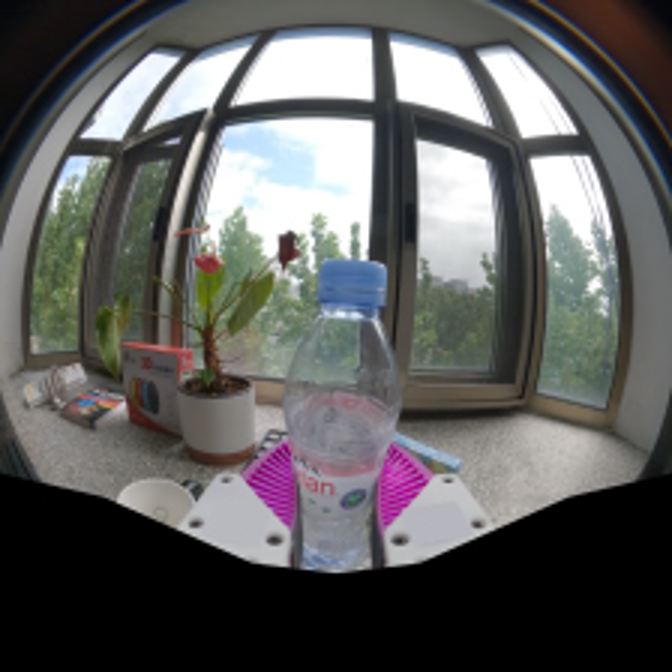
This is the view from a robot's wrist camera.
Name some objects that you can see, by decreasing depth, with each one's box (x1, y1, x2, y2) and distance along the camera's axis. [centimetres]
red and white box: [120, 342, 192, 435], 49.6 cm
potted plant: [156, 231, 300, 465], 43.1 cm
white bowl: [117, 480, 195, 528], 18.8 cm

